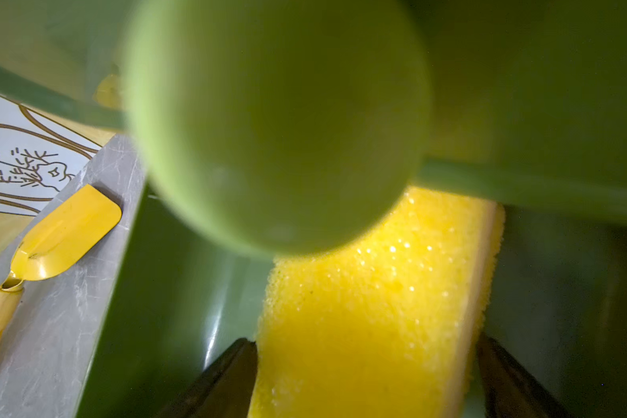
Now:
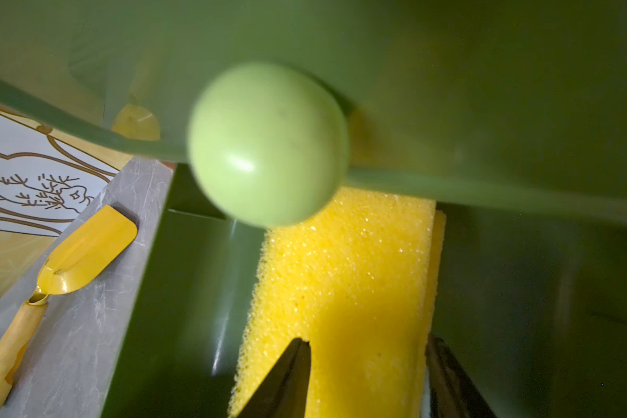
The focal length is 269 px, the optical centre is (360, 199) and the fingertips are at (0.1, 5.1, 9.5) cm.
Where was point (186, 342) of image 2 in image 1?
[172, 344]
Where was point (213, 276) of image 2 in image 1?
[203, 271]
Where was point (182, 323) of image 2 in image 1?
[167, 323]
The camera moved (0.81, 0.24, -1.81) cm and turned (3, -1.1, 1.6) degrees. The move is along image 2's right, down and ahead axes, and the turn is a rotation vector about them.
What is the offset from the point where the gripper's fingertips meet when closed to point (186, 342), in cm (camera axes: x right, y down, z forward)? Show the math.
Match in image 1: (172, 344)
Lens distortion: small
Without the rotation = (172, 344) rotated by (-3, 1.1, -1.6) degrees = (178, 366)
Shift in y = 366 - 342 = 24 px
Pixels from centre = 366 - 199 = 167 px
Depth = (focal length * move down - pixels from centre * move ahead) / shift = (269 * 0.24 - 167 * (-1.81)) / 24 = (64.56 - (-302.27)) / 24 = 366.83 / 24 = 15.3 cm
Right of the camera: about -10.0 cm
Down from the camera: about 7.6 cm
Offset = (right, down, depth) - fingertips = (-10.0, 7.6, 15.3) - (0.1, 5.1, 9.5) = (-10.1, 2.5, 5.8) cm
Between the fingers? no
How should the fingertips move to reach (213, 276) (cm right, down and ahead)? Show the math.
Match in image 1: (203, 271)
Lens distortion: small
Without the rotation = (203, 271) rotated by (-3, 1.1, -1.6) degrees = (210, 290)
Shift in y = 290 - 276 = 14 px
Pixels from centre = 290 - 199 = 91 px
Depth = (focal length * move down - pixels from centre * move ahead) / shift = (269 * 0.24 - 91 * (-1.81)) / 14 = (64.56 - (-164.71)) / 14 = 229.27 / 14 = 16.4 cm
Right of the camera: about -9.0 cm
Down from the camera: about 4.4 cm
Offset = (right, down, depth) - fingertips = (-9.0, 4.4, 16.4) - (0.1, 5.1, 9.5) = (-9.1, -0.7, 6.9) cm
Between the fingers? no
